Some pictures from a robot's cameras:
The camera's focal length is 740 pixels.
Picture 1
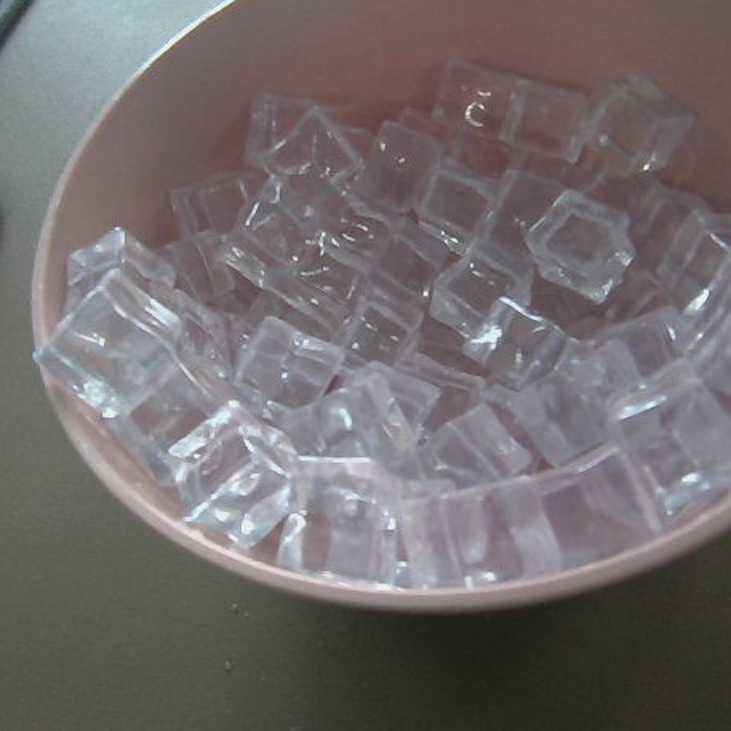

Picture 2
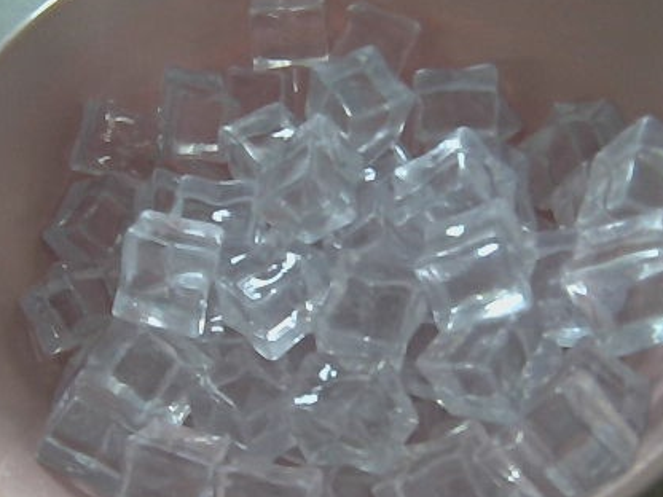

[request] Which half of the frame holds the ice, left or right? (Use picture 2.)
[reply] left
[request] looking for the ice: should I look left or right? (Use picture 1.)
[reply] right
